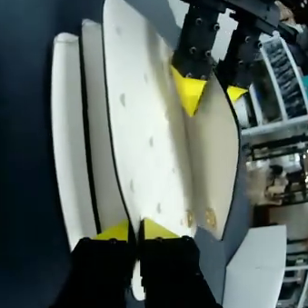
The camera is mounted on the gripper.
Find the depth of the point at 139,0. Answer: about 27.3cm
Looking at this photo, what's the depth of the bag at 139,112? Answer: about 12.8cm
Distance from camera to the point at 180,202: does it exceed 10cm? Answer yes or no. Answer: yes
The point at 171,13 — depth? Answer: about 37.3cm
Verify: the point at 82,22 has smaller depth from the camera than the point at 138,135. Answer yes or no. Answer: no
At what distance from the camera does the point at 127,63 appear? Answer: about 12.3cm
Camera-to-point at 44,154 range? Answer: about 12.2cm
